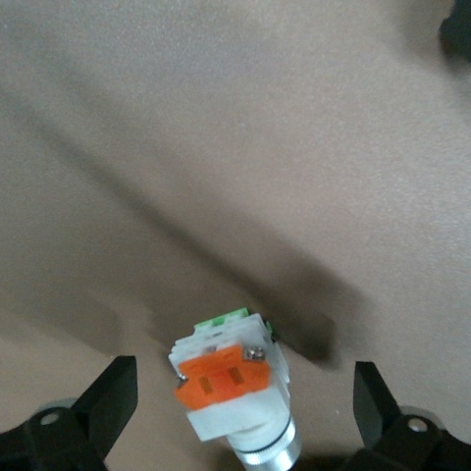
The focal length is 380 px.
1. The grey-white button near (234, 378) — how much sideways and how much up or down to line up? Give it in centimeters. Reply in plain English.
0.2 centimeters left and 1.7 centimeters up.
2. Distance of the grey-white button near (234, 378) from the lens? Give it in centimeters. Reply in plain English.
Roughly 13.2 centimeters.
